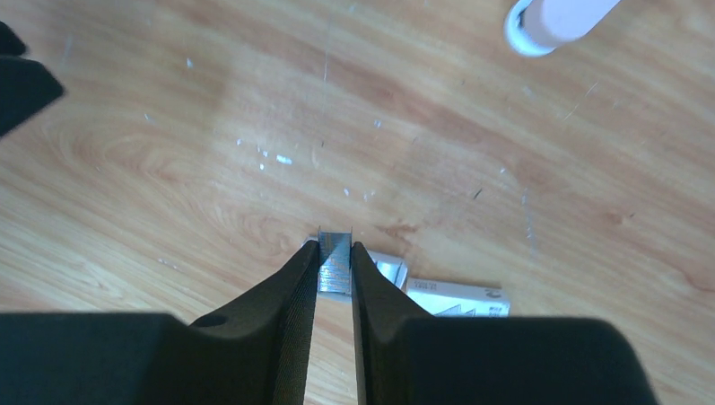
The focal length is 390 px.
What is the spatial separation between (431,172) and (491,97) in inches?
1.86

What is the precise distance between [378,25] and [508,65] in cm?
6.6

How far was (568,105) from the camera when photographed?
19.0 cm

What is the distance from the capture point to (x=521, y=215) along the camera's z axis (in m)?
0.21

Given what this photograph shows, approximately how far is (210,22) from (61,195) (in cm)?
14.3

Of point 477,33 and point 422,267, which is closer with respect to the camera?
point 477,33

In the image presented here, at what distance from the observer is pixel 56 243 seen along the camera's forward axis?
0.788ft

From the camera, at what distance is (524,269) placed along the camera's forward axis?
217 mm

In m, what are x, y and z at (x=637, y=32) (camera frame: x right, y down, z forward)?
(0.129, -0.078, 0.178)

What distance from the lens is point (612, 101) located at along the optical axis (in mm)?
187

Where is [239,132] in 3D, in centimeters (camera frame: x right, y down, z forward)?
(-6.5, -3.8, 20.9)

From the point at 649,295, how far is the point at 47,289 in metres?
0.37

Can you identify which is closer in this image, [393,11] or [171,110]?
[393,11]

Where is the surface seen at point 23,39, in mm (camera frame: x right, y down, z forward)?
(-183, -89, 204)

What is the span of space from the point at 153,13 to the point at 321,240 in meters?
0.15

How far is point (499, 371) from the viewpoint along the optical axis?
0.103ft

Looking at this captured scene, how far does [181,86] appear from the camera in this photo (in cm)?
20.4

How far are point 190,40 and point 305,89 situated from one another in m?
0.07

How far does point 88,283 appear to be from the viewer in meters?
0.25

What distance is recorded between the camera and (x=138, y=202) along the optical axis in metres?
0.23
